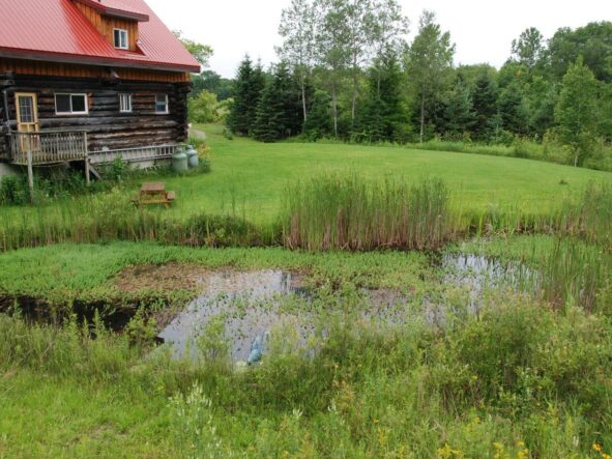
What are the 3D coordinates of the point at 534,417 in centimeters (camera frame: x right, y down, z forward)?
(150, 123, 352)

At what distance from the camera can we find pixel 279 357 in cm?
430

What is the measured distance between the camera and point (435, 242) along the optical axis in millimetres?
9244

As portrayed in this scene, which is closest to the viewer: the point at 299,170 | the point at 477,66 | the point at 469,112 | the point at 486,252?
the point at 486,252

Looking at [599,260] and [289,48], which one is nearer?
[599,260]

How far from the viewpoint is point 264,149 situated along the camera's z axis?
24.1m

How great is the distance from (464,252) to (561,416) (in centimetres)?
544

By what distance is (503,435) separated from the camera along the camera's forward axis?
3.46m

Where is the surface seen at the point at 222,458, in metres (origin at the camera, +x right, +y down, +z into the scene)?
(-0.50, 1.36, 3.15)

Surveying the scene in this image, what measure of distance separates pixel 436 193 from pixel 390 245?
1.17 meters

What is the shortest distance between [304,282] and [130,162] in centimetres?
1000

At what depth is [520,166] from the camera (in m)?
18.7

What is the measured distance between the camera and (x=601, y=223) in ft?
23.6

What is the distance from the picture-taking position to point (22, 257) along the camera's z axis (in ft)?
27.5

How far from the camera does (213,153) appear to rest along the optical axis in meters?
21.8

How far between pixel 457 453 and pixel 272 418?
1.53 meters

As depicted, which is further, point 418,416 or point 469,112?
point 469,112

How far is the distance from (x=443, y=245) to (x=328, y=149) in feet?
51.9

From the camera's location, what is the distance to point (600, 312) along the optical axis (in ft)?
15.2

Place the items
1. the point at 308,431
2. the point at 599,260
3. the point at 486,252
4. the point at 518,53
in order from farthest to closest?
1. the point at 518,53
2. the point at 486,252
3. the point at 599,260
4. the point at 308,431

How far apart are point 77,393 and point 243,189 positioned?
31.2 feet

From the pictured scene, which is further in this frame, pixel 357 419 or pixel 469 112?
pixel 469 112

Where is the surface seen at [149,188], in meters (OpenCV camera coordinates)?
(-3.28, -0.87, 11.06)
